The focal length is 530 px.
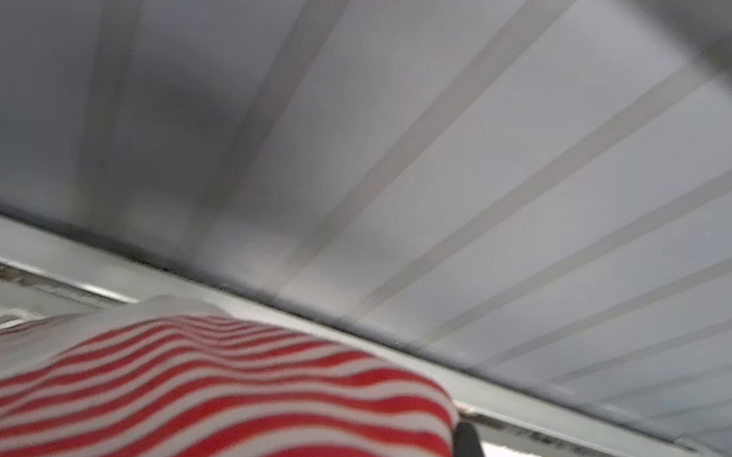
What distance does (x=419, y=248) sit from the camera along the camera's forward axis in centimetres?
28.4

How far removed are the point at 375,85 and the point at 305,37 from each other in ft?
0.098

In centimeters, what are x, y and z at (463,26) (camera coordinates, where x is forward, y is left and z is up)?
(16.3, -3.3, 6.2)

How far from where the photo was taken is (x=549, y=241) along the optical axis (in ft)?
0.851

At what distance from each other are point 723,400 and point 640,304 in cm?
17.6

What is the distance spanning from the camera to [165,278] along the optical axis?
0.344 metres

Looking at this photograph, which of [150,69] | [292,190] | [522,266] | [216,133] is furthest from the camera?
[522,266]

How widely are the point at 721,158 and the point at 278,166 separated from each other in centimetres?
18.7

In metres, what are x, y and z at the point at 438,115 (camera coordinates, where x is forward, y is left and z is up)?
(0.200, -0.029, 0.042)

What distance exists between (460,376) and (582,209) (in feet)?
0.705

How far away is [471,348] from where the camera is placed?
38.7 centimetres

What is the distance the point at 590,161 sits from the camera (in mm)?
206

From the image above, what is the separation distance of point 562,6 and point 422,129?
0.074 meters

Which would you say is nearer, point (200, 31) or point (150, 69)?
point (200, 31)

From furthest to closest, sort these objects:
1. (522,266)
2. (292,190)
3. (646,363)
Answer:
(646,363) → (522,266) → (292,190)

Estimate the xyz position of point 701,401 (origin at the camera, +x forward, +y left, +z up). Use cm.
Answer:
(40.4, -26.4, -12.6)

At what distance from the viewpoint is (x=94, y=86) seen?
222 millimetres

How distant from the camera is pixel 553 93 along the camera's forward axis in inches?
7.06

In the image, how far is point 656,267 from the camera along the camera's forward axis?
260 millimetres

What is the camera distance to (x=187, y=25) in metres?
0.186

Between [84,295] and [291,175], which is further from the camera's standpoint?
[84,295]

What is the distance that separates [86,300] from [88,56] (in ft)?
0.505

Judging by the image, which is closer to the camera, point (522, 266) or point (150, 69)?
point (150, 69)
